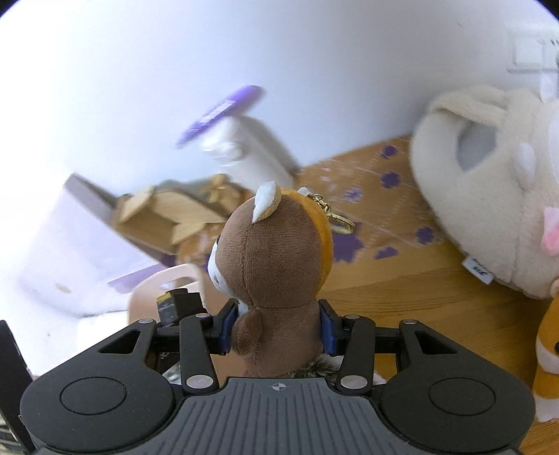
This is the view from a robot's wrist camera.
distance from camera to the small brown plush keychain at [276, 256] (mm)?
104mm or so.

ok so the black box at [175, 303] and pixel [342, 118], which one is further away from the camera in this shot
Pixel [342, 118] is the farther one.

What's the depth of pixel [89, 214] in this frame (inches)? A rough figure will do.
It's about 17in away.

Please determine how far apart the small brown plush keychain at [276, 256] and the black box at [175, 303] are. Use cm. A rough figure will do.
Around 15cm.

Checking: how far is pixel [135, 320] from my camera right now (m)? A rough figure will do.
0.40m, roughly.

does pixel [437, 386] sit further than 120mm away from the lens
No.

